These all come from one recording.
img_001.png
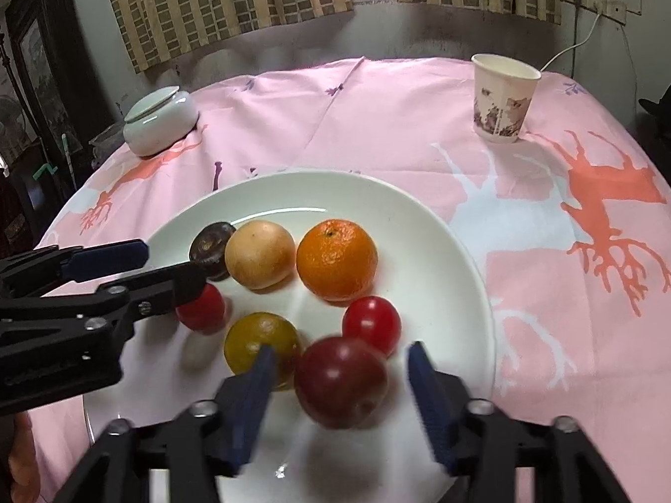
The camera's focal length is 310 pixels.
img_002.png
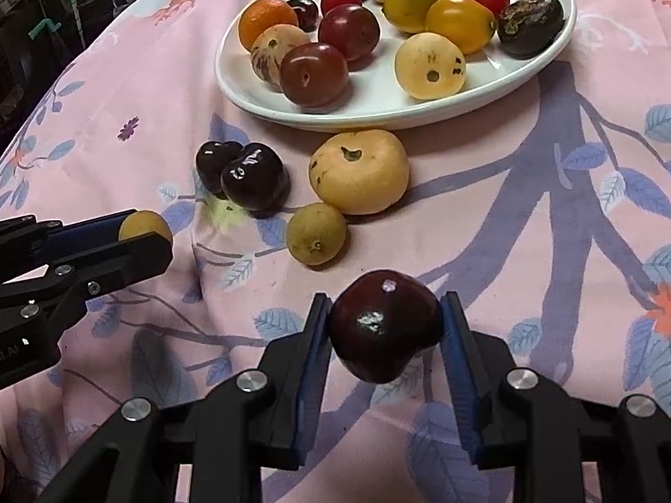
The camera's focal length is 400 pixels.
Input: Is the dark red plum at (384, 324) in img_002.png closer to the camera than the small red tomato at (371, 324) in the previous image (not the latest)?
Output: yes
